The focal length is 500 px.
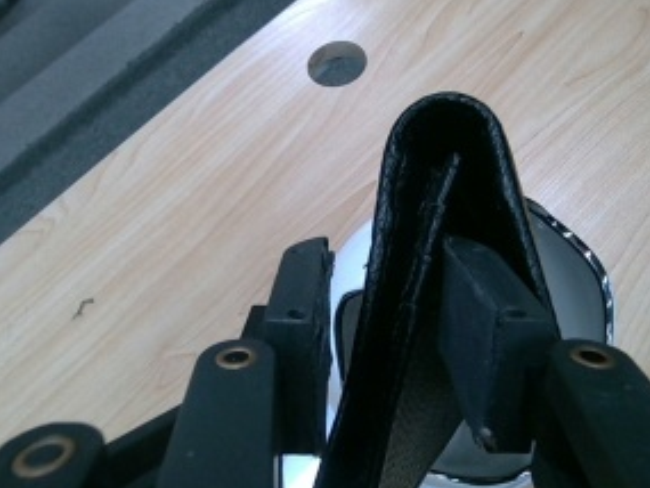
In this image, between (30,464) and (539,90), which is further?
(539,90)

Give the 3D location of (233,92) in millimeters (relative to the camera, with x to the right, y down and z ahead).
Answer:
(-75, -126, 414)

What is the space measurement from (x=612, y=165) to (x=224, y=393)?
341 millimetres

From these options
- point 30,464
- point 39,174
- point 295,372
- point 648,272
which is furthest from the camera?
point 39,174

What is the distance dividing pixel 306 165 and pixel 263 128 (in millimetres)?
52

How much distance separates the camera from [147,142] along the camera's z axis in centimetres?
40.8

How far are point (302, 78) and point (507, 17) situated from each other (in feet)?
0.57

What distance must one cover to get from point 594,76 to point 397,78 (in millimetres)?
144

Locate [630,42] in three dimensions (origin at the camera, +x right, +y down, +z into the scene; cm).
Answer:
(22.9, -15.1, 36.5)

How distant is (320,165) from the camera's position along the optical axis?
36.8 cm

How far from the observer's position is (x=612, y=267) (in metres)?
0.30

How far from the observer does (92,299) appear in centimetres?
35.5

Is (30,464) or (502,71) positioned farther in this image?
(502,71)

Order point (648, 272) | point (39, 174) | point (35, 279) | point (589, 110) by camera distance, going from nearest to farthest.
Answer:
1. point (648, 272)
2. point (589, 110)
3. point (35, 279)
4. point (39, 174)

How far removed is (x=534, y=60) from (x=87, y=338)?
1.261 ft

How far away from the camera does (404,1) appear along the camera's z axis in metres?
0.42

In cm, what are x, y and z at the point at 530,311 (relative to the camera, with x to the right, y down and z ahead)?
(3.2, 1.1, 7.6)

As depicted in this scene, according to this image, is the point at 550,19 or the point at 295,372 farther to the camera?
the point at 550,19

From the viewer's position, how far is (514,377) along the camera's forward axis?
75 mm

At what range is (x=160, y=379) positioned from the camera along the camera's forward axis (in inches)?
12.64

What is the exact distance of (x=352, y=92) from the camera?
0.39 metres

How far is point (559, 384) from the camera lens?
0.217 feet

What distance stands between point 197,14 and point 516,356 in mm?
1517
